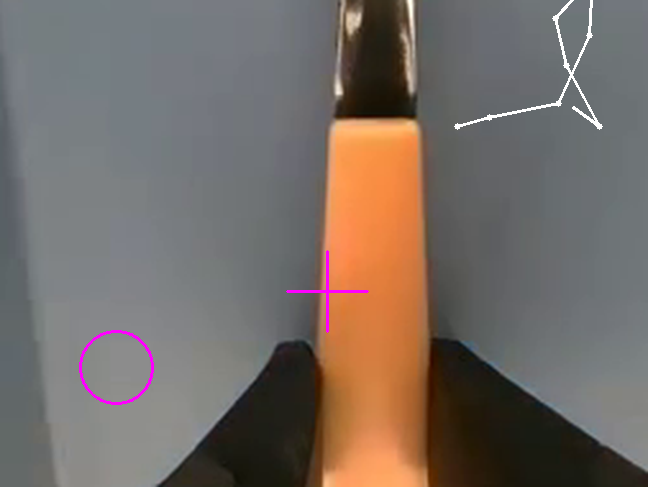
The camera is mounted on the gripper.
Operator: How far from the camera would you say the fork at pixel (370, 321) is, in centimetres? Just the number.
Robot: 9.6
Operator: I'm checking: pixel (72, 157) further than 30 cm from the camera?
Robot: No.
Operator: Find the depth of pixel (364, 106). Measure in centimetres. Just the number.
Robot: 9.2
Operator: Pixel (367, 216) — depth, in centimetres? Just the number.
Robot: 9.5
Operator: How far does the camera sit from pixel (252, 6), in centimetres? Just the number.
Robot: 9.2
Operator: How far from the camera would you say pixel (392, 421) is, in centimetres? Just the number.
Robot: 9.5
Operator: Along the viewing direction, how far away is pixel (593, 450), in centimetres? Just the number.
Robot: 7.4
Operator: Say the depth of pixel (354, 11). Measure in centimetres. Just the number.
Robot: 8.9
